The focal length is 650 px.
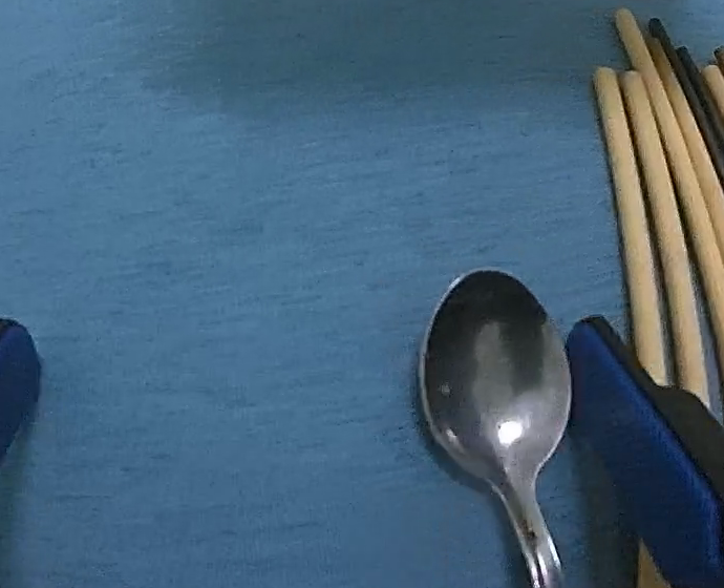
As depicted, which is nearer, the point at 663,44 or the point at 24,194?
the point at 24,194

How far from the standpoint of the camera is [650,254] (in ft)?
0.419

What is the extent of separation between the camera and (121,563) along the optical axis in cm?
10.3

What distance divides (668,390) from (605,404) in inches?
0.50

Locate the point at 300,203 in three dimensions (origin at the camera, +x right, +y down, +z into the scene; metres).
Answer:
(-0.013, -0.019, 0.131)

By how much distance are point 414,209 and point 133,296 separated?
59 mm

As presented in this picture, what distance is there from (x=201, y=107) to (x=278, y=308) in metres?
0.051

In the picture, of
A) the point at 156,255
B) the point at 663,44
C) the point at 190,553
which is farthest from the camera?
the point at 663,44

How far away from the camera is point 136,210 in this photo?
128mm

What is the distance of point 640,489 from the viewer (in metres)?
0.090

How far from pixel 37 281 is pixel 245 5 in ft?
0.286

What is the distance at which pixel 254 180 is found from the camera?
133 mm

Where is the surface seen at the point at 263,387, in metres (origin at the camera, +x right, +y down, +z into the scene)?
(-0.018, 0.017, 0.117)

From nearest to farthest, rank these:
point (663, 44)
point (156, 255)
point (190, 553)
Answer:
point (190, 553) → point (156, 255) → point (663, 44)

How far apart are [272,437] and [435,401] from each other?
0.097 feet

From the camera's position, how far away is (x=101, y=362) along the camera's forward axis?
4.56 inches

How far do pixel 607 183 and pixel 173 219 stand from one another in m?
0.096

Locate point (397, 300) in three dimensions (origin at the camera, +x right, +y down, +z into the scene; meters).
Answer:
(0.007, 0.001, 0.125)

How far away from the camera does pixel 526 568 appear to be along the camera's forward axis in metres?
0.107

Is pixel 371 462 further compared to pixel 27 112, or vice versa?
pixel 27 112

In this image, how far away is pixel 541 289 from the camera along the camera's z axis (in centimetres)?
12.8

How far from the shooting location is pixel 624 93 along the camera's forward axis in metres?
0.146

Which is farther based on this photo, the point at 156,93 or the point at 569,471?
the point at 156,93
